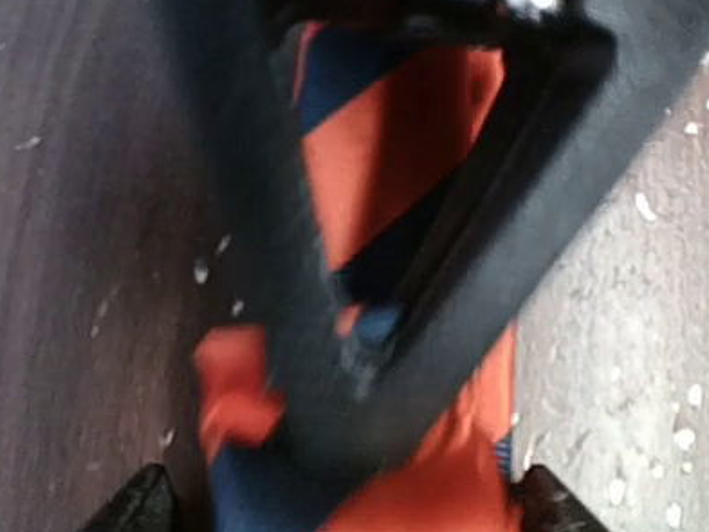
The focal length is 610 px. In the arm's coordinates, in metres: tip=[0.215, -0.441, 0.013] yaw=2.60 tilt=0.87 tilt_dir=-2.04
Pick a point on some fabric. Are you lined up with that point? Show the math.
Fabric: at (401, 511)
Where the gripper would land if lowered straight down: (344, 500)
Offset right in the image ≈ 0.009 m
Offset up in the image ≈ 0.001 m
Image right, in the arm's axes = (cos(yaw), sin(yaw)) = (cos(2.60), sin(2.60)) = (-0.857, 0.516)
Image up, in the arm's axes = (-sin(yaw), cos(yaw)) = (-0.516, -0.857)
Move = offset right · image right + offset up · image up = 0.009 · (-0.857, 0.516) + 0.001 · (-0.516, -0.857) = (-0.008, 0.004) m
Goal = tip + move = (0.215, -0.441) + (-0.008, 0.004) = (0.207, -0.437) m
Length of the move = √((-0.008)² + 0.004²) = 0.009 m
Lined up (within 0.02 m)? 0.009 < 0.02, so yes
